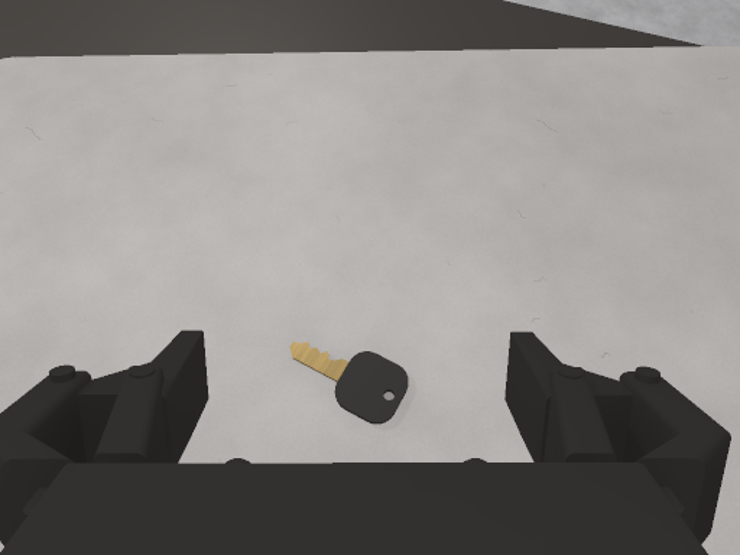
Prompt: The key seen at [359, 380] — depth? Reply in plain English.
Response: The camera sees the key seen at [359, 380] at a depth of 23.4 centimeters.

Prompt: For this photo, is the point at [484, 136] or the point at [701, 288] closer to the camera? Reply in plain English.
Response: Between the point at [484, 136] and the point at [701, 288], the one that comes first in depth is the point at [701, 288].

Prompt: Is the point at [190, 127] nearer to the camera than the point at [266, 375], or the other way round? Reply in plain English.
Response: Of the point at [266, 375] and the point at [190, 127], nearest the camera position is the point at [266, 375].

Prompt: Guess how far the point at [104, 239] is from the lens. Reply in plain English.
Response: The point at [104, 239] appears at a camera distance of 26.7 centimeters.

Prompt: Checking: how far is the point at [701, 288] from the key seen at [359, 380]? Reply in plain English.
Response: Measured point to point, the point at [701, 288] and the key seen at [359, 380] are 14.2 centimeters apart.

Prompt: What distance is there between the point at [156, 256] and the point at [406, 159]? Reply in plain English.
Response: The 3D distance between the point at [156, 256] and the point at [406, 159] comes to 11.6 centimeters.

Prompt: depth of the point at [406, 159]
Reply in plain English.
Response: The camera's distance to the point at [406, 159] comes out to 28.6 centimeters.

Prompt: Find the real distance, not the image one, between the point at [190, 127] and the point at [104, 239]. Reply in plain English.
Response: The distance separating the point at [190, 127] and the point at [104, 239] is roughly 6.7 centimeters.

